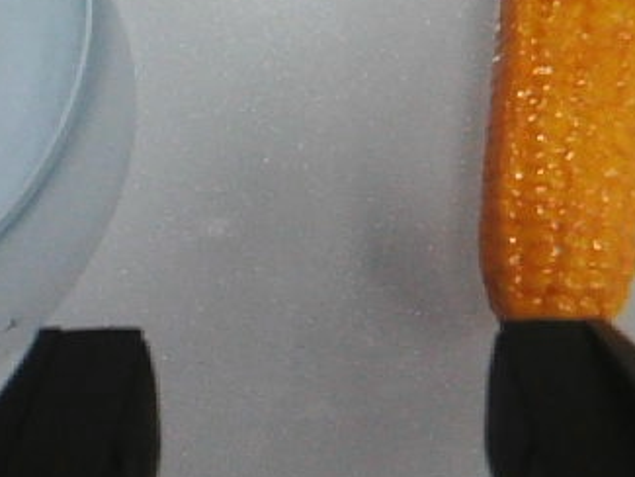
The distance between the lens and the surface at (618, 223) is 223 mm.
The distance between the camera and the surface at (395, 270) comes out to 264 mm.
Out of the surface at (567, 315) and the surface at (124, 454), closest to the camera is the surface at (124, 454).
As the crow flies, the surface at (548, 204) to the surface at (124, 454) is 149 mm.
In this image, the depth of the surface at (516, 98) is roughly 230 mm.
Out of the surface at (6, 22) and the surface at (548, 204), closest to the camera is the surface at (548, 204).
